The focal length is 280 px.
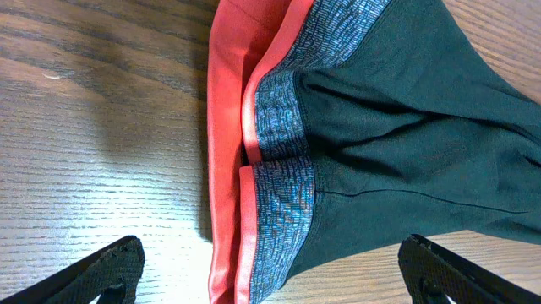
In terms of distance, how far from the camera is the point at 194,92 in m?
0.17

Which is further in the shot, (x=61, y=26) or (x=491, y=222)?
(x=491, y=222)

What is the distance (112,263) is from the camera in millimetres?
78

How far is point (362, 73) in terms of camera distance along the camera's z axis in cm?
19.0

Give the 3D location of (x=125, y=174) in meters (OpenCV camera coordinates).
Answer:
(-0.087, 0.013, 0.161)

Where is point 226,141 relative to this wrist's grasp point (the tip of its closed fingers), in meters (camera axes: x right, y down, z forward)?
(-0.024, -0.040, 0.056)

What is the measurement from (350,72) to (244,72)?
79mm

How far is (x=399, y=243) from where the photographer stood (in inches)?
10.15

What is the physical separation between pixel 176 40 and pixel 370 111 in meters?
0.14

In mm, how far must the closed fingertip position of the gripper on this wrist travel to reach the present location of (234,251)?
77

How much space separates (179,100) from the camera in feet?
0.54

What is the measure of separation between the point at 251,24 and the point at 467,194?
251 mm

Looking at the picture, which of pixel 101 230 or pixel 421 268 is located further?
pixel 101 230

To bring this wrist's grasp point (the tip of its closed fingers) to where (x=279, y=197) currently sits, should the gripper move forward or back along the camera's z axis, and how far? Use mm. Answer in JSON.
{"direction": "forward", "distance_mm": 47}

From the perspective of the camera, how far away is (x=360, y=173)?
0.20 metres

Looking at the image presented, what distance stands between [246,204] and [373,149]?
11.8 centimetres

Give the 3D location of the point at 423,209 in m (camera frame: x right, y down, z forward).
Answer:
(0.135, 0.051, 0.244)

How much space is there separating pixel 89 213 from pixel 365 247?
20.8cm

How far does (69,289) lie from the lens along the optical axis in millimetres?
62

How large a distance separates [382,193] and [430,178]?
5.3 centimetres

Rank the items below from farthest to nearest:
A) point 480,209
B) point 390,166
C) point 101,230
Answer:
point 480,209
point 390,166
point 101,230

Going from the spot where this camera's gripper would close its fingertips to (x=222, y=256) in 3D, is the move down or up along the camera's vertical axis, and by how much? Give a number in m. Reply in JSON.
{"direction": "down", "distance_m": 0.027}

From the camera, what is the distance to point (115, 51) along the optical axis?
148 mm

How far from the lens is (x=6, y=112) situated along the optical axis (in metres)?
0.14

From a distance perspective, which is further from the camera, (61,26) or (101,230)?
(101,230)

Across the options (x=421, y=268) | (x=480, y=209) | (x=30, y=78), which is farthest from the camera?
(x=480, y=209)

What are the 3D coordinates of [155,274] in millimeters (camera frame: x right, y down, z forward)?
(-77, 79, 178)
